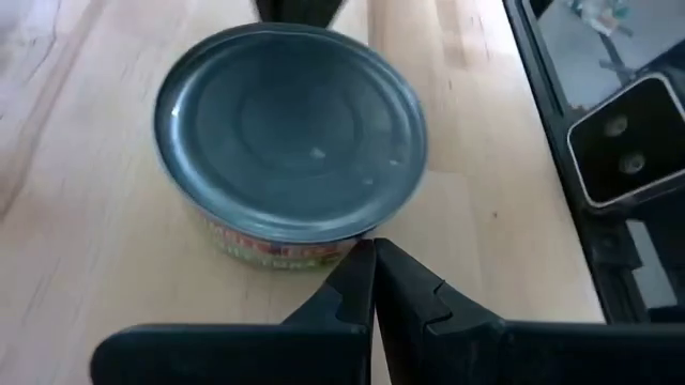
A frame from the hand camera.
Depth to point (495, 298), please.
129 millimeters
Which is the more faraway one, point (536, 231) or point (245, 153)?
point (536, 231)
camera to point (322, 299) longer than camera to point (594, 279)? Write 1 for yes and 0 for no.
0
I'd like to know which is nearer the camera: point (73, 312) or point (152, 61).
point (73, 312)
If you stretched a string from point (322, 299) straight to point (594, 279), how long would it be?
133 millimeters
